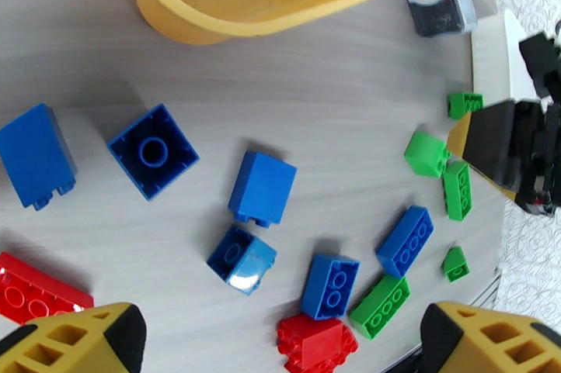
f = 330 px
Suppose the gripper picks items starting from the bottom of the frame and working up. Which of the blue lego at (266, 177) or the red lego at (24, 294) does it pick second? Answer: the blue lego
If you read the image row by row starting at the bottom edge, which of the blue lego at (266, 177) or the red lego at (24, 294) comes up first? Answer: the red lego
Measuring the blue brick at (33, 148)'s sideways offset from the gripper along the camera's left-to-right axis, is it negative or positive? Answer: negative
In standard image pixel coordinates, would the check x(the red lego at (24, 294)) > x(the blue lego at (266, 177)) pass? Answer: no
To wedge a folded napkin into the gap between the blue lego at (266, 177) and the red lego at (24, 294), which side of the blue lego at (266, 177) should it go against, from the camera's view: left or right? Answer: left
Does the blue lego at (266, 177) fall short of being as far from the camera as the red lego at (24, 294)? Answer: no
